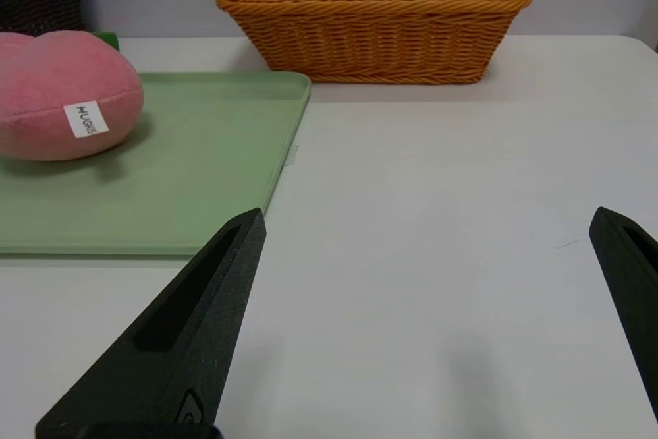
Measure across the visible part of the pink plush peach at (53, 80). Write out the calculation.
Real size ≈ 9.4 cm
Opposite edges: (53, 32), (53, 159)
Apparent size = 159 - 32 = 127 px
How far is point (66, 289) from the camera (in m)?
0.245
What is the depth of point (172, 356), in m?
0.070
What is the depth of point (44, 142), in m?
0.296
